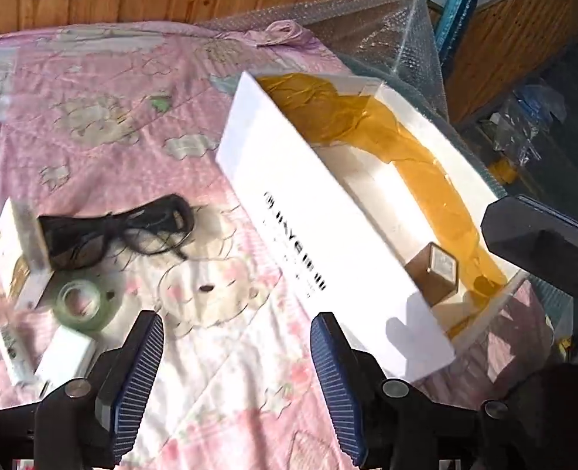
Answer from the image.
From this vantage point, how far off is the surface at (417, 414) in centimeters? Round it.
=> 7
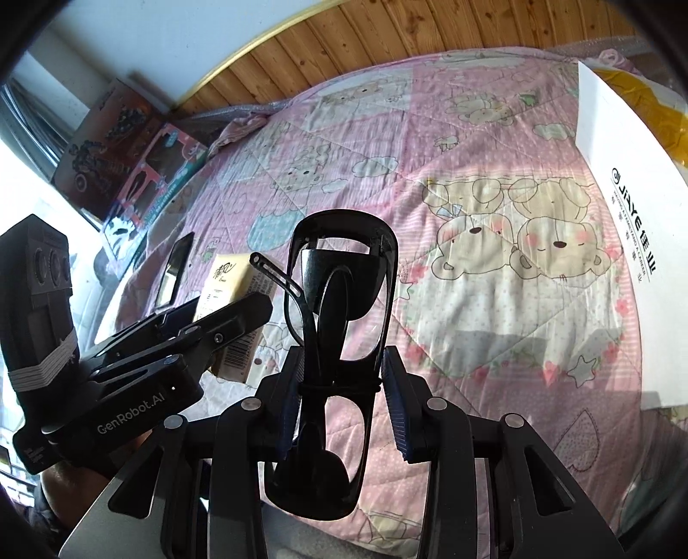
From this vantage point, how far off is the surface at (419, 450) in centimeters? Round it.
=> 6
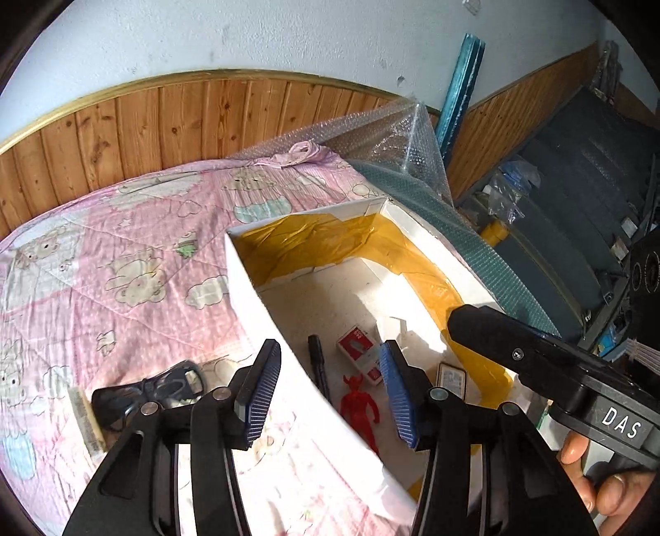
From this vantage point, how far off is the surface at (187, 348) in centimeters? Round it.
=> 25
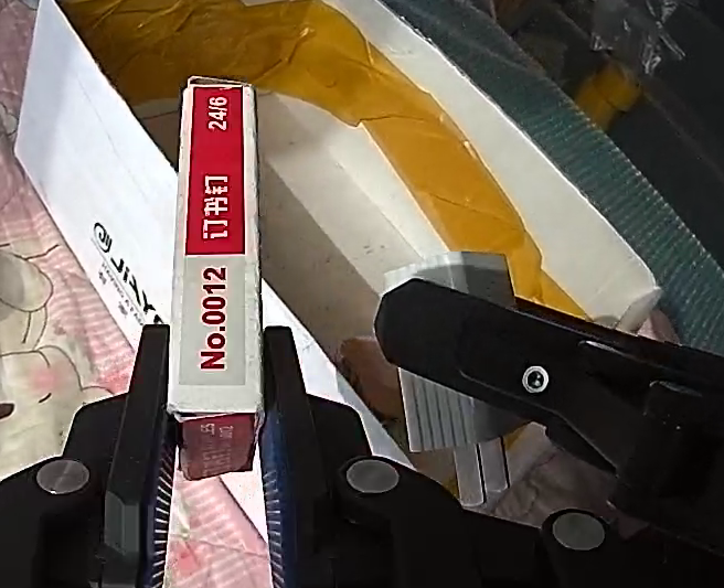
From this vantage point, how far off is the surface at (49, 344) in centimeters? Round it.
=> 31
